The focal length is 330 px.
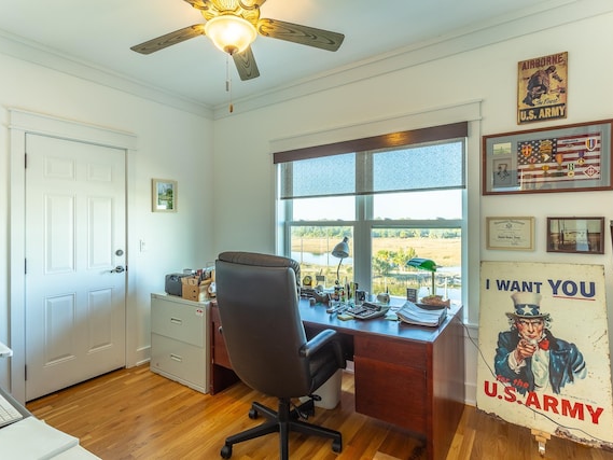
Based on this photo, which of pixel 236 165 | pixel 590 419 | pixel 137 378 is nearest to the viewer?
pixel 590 419

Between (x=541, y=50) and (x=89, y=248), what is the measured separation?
3.57m

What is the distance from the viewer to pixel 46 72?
2.44 metres

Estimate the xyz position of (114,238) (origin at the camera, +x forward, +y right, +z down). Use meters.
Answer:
(2.86, -1.69, 0.08)

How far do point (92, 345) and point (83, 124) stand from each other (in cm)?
182

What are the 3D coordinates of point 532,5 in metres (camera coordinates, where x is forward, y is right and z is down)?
(2.04, 1.39, -1.37)

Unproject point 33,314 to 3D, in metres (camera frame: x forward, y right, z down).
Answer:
(2.39, -2.02, 0.62)

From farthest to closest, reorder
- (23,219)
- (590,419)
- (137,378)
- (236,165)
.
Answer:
(236,165) > (137,378) > (23,219) > (590,419)

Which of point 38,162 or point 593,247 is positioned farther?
point 38,162

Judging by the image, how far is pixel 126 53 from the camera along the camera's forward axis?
8.27 feet

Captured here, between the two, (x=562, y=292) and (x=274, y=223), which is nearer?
(x=562, y=292)

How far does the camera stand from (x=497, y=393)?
201 centimetres

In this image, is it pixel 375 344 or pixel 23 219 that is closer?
pixel 375 344

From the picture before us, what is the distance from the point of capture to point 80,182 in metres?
2.63

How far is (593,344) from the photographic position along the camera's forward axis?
182cm

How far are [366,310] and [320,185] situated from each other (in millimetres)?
1300

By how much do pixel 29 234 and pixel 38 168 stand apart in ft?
1.61

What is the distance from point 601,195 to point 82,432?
11.2 ft

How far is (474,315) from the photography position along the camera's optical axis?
2.29 meters

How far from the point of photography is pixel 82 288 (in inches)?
105

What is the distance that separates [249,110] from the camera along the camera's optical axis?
134 inches

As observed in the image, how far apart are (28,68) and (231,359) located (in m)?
2.54

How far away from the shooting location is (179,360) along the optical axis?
2.66 metres
